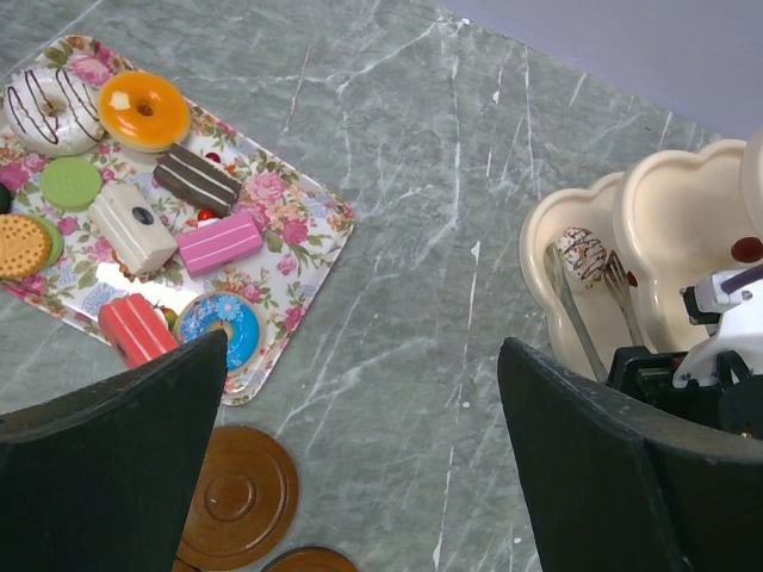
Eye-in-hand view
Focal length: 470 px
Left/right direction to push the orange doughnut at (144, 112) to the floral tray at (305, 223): right.
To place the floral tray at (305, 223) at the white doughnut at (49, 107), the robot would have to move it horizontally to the left in the image.
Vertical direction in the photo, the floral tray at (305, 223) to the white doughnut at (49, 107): up.
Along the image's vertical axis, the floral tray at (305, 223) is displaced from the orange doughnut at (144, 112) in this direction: down.
